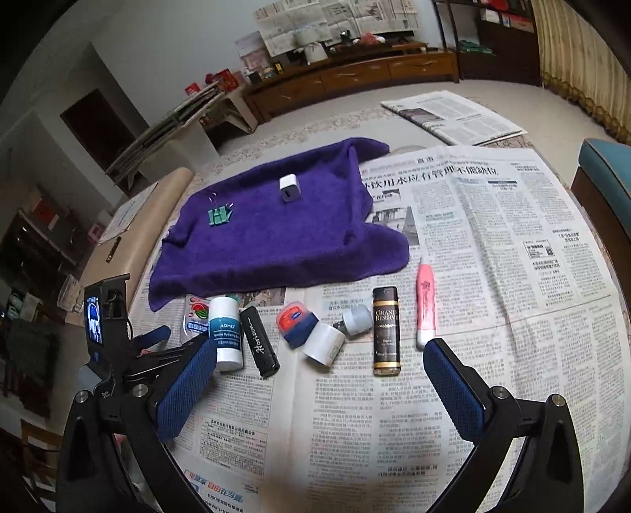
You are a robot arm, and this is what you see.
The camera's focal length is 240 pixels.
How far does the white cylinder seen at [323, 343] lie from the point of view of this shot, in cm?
19.2 centimetres.

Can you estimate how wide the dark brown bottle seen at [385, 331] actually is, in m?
0.023 metres.

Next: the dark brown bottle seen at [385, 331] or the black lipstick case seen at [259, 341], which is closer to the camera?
The dark brown bottle.

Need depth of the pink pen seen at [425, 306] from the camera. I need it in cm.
19.2 centimetres.

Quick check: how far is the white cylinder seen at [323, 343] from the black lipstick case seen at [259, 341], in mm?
74 millimetres.

